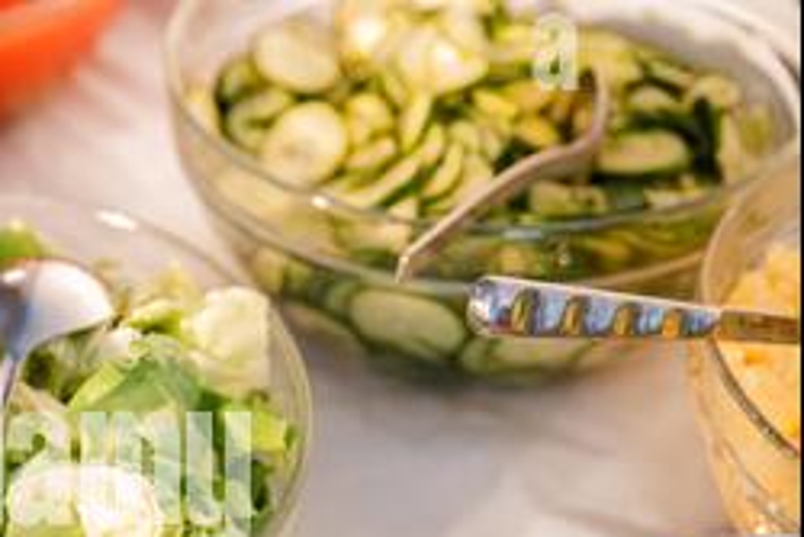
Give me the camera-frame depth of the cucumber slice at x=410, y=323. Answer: 92.1cm
